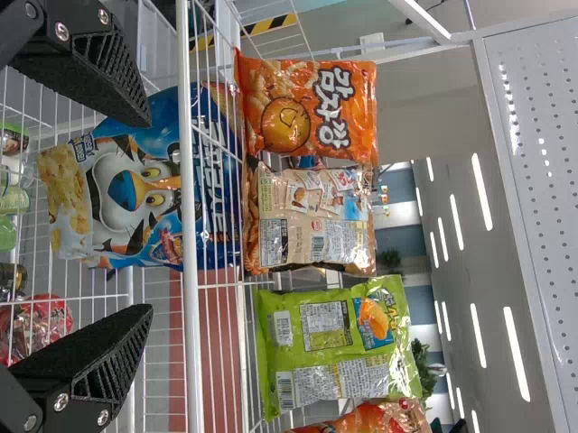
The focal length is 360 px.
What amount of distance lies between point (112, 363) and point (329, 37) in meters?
2.044

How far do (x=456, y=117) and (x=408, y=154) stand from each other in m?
0.397

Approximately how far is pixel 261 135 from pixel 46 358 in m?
0.419

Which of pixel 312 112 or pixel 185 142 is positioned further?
pixel 312 112

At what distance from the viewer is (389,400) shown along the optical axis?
1.560 feet

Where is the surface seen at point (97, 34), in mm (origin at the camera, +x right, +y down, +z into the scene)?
(-67, -62, 120)

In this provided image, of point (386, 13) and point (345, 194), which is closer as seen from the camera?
point (345, 194)

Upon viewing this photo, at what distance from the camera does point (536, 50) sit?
509mm

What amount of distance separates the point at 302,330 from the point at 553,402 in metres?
0.319

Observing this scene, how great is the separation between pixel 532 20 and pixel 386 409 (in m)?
0.594

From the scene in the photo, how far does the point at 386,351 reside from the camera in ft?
1.515

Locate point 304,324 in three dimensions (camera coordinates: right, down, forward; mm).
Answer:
(15, 138, 446)

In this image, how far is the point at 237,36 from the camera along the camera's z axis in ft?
6.130

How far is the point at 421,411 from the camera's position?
0.476m

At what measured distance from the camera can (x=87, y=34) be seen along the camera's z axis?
0.115 m

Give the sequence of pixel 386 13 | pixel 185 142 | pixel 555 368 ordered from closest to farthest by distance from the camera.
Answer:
1. pixel 185 142
2. pixel 555 368
3. pixel 386 13

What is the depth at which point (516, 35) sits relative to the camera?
521 mm

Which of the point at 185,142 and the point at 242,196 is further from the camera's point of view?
the point at 242,196

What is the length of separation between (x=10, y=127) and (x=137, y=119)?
70.3 centimetres

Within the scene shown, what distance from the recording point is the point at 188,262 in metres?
0.320

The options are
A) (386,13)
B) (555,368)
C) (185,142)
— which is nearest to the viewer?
(185,142)

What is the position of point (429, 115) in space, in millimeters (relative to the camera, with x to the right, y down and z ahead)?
(697, -510, 1811)

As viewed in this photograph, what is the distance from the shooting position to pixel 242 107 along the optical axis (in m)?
0.501
